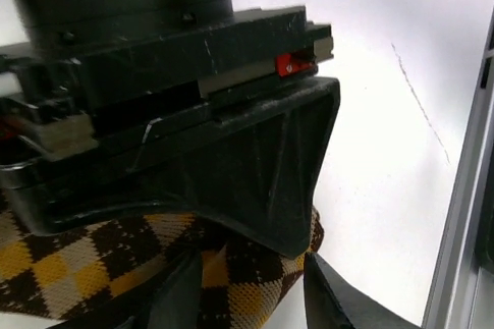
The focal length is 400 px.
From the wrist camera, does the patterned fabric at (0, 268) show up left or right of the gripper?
Left, I think.

